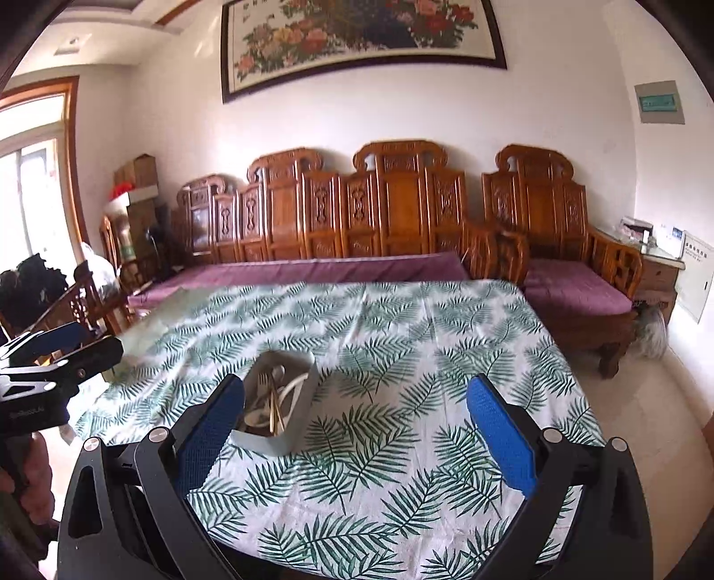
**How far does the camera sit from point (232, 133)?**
1.48 m

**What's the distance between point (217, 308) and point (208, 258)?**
1.15 m

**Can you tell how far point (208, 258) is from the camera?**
1.78 m

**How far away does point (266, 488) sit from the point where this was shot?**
0.32 m

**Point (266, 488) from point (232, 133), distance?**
1.97 m

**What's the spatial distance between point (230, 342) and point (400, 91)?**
1.53 m

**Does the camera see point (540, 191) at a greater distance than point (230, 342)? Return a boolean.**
True

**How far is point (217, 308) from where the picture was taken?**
0.86 m

